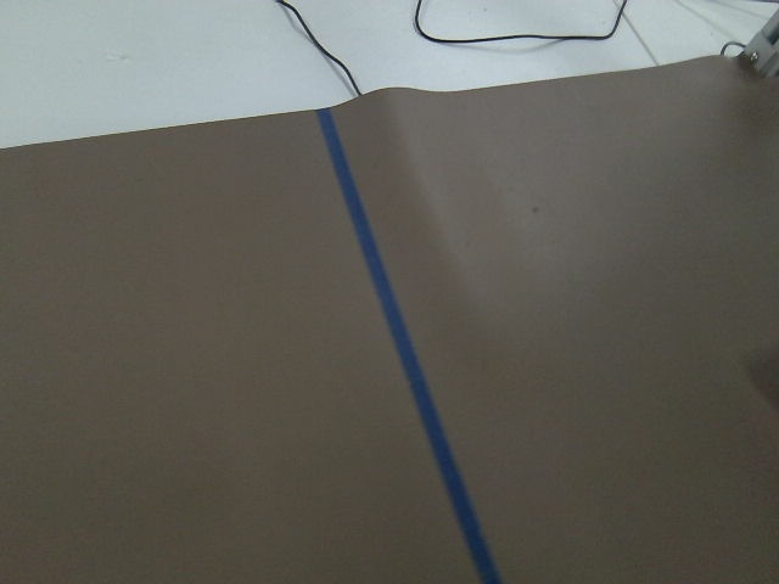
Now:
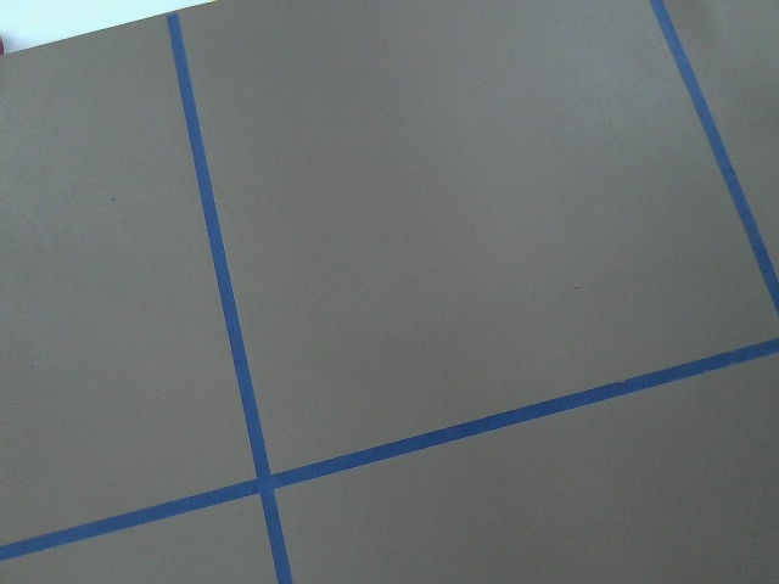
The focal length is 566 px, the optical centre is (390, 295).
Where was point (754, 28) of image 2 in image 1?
[487, 265]
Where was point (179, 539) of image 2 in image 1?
out of view
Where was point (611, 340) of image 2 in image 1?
out of view
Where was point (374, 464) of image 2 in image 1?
out of view
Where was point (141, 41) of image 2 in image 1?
out of view
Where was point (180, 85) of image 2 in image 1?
out of view
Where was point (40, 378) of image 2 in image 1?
out of view
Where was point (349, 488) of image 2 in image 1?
out of view
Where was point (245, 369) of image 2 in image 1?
out of view
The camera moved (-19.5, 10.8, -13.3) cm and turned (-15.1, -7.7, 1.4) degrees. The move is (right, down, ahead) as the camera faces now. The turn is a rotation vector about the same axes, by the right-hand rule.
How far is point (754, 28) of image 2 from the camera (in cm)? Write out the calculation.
Same point in image 1: (487, 265)
Lens distortion: small
With the camera's turn undone = (487, 265) rotated by (15.1, 7.7, -1.4) degrees = (573, 102)
Parallax in x = 573 - 754 = -181 px
Pixels from centre = 573 - 390 = 183 px
Depth = (focal length × move right - pixels from centre × move ahead) / parallax = (566 × (-19.5) - 183 × (-13.3)) / (-181) = (-11037 - (-2433.9)) / (-181) = -8603.1 / (-181) = 47.5 cm
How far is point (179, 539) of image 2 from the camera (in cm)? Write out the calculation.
Same point in image 1: out of view, so can't triangulate
Depth by eye ≈ 40.2 cm
